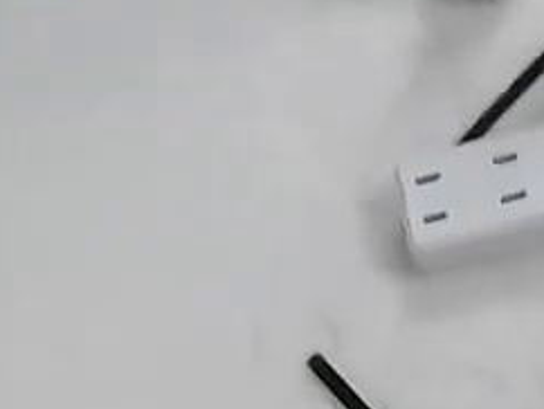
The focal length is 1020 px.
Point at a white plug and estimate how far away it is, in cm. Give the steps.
Pixel: (486, 196)
Opposite edges: (489, 140), (517, 244)
Apparent span = sqrt((517 - 489)**2 + (244 - 140)**2) = 108 px
Physical span ~ 2.7 cm
Distance from the camera = focal length * physical span / apparent span = 1020 * 2.7 / 108 = 25.5 cm
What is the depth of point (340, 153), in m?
0.290
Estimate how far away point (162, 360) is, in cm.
30.0
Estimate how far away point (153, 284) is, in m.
0.305
